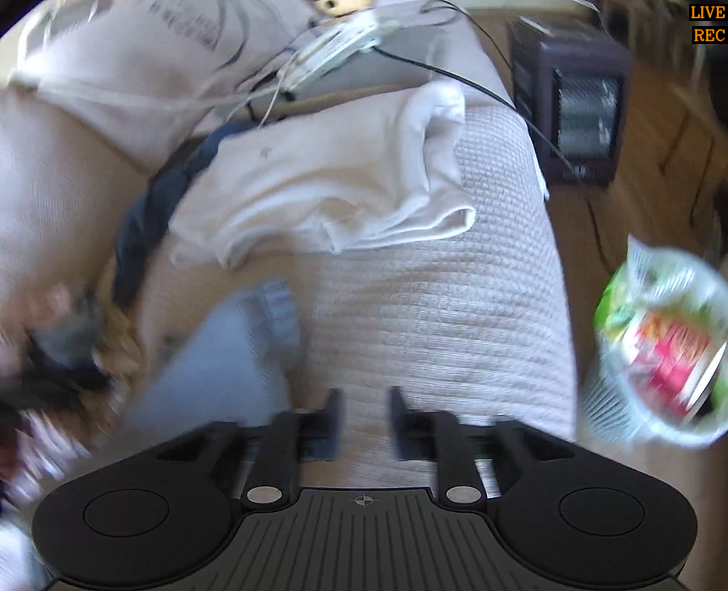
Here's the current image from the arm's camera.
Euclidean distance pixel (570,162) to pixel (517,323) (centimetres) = 71.9
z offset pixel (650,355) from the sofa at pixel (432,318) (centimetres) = 5.2
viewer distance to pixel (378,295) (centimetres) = 25.9
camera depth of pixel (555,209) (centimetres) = 73.9
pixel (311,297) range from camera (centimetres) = 28.0
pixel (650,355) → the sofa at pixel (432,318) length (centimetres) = 29.1
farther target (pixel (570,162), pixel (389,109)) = pixel (570,162)
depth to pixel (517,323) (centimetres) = 23.1
